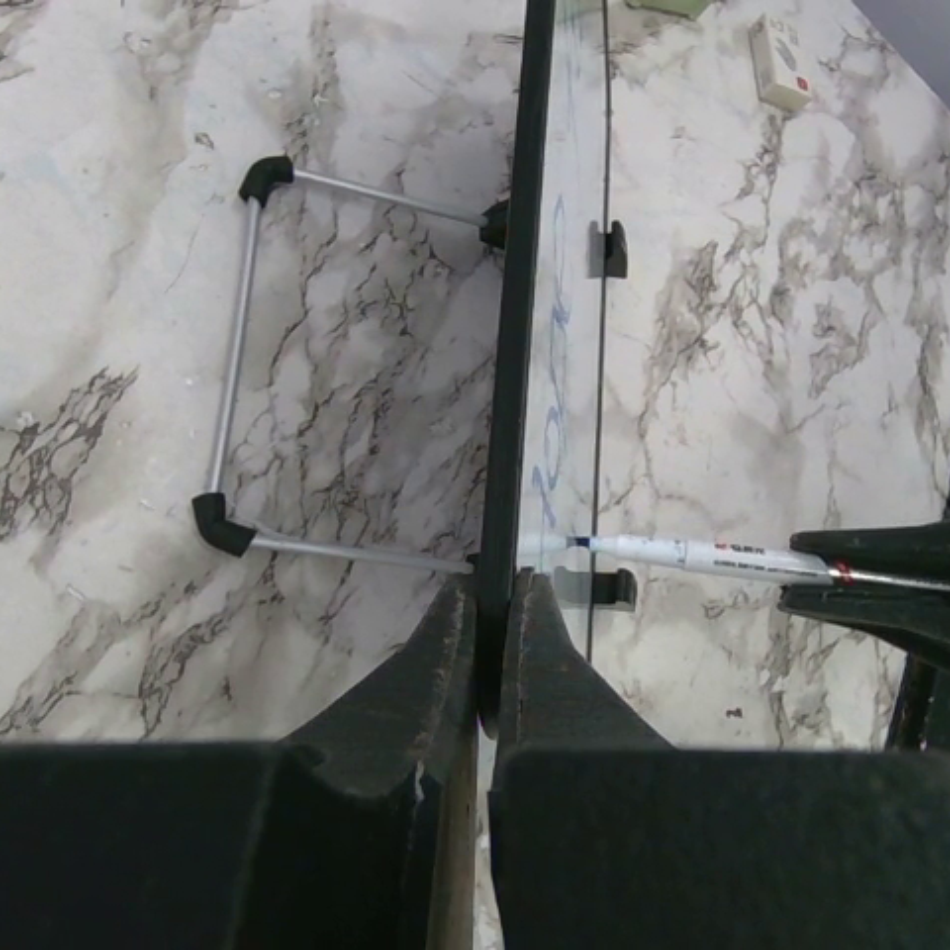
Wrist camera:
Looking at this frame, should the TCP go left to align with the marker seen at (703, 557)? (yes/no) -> no
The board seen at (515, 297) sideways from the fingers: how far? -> For the board seen at (515, 297): 0.3cm to the right.
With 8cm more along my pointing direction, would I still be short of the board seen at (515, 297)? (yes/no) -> no
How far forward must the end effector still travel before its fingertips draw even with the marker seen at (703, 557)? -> Around 6.7cm to go.
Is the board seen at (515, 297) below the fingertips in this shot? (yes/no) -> No.
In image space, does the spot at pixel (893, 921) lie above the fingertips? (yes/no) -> No.
